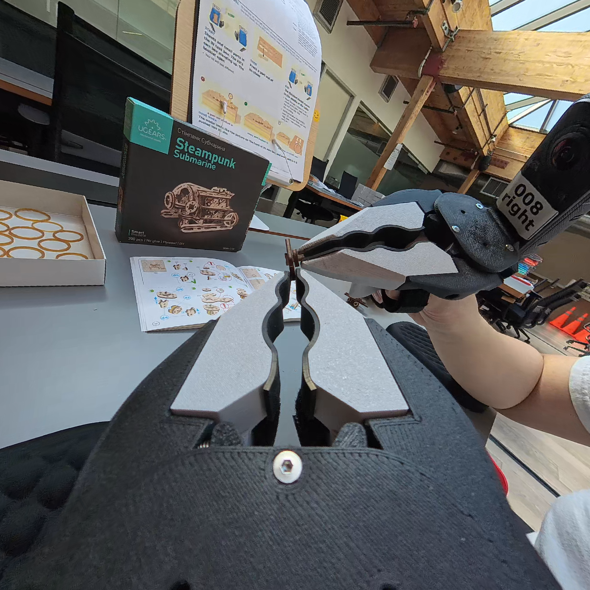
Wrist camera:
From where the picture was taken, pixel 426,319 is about 28.9 centimetres away.
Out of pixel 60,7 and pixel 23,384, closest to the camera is pixel 23,384.
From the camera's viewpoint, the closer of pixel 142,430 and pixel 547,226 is pixel 142,430.
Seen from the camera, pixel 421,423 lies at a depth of 6.1 centimetres.
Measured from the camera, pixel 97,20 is 263.4 centimetres away.
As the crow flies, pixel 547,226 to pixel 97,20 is 441.7 centimetres.
